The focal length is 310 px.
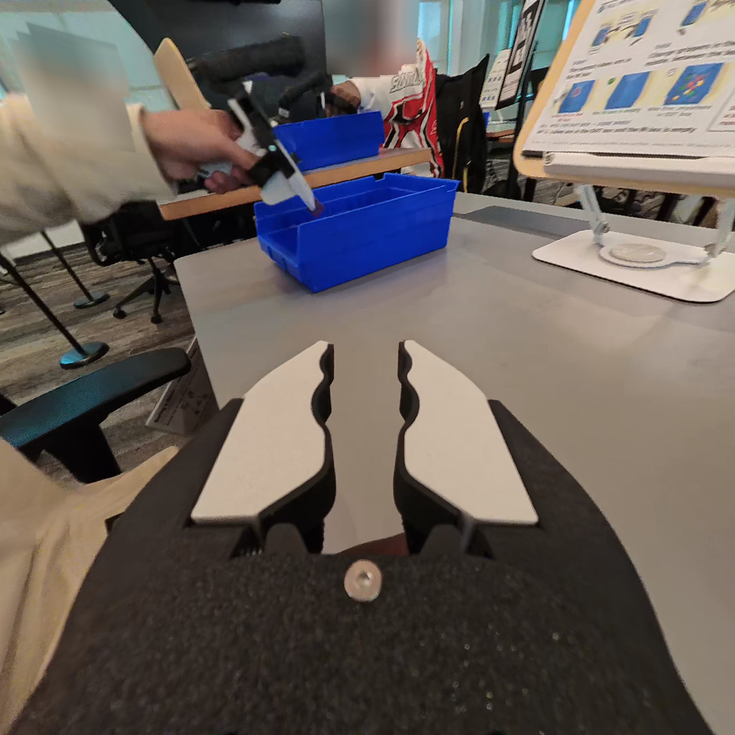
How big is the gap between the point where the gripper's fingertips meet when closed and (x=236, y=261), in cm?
58.4

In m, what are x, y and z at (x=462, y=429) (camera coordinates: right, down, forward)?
(0.025, 0.017, 0.083)

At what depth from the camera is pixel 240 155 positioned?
372mm

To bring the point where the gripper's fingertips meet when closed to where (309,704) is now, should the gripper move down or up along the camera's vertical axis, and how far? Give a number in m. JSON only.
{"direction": "down", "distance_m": 0.051}

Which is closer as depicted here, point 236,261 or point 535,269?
point 535,269

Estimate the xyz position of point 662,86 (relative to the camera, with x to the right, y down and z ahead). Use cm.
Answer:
(29.6, -28.2, 31.0)

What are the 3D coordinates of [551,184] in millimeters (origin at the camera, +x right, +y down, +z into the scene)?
(2150, -2146, 3612)

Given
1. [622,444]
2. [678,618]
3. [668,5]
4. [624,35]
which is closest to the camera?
[678,618]

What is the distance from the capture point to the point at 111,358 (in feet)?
5.977

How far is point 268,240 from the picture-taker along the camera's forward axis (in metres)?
0.530

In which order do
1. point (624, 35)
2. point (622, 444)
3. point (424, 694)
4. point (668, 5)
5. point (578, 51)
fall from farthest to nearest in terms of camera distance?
point (578, 51) > point (624, 35) > point (668, 5) > point (622, 444) > point (424, 694)

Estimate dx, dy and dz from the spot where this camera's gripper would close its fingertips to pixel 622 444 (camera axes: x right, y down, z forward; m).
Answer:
(0.183, 0.065, 0.078)

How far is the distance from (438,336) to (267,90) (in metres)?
1.175

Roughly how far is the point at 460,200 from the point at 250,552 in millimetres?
921

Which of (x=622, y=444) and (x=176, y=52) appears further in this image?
(x=176, y=52)

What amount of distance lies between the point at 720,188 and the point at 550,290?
0.519 ft

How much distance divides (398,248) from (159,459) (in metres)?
0.437

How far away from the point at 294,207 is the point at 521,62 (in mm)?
1024

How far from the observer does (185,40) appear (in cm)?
272.5

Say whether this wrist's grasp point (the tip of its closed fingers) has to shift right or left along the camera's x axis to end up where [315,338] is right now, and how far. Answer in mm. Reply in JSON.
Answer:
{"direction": "left", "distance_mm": 63}

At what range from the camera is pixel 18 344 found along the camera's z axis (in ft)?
6.889

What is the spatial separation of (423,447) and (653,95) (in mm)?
472

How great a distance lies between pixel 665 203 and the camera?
1959 mm

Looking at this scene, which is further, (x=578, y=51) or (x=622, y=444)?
(x=578, y=51)

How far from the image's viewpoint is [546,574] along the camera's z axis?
0.177ft

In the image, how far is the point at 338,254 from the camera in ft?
1.472

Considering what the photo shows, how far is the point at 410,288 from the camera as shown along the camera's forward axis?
1.474 feet
